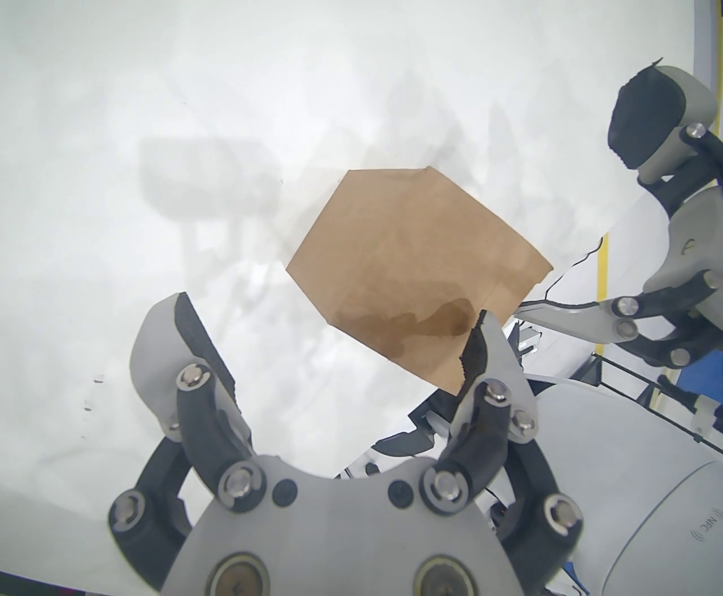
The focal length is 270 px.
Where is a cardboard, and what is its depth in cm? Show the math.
Location: (403, 259)
Opposite edges: (358, 340), (469, 195)
Span in pixels = √((469 − 358)² + (340 − 195)²) = 183 px
Physical span ≈ 7.9 cm
Depth = focal length × physical span ÷ span in pixels = 270 × 7.9 ÷ 183 = 11.7 cm
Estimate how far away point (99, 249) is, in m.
0.136
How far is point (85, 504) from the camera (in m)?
0.189
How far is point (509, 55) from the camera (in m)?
0.191
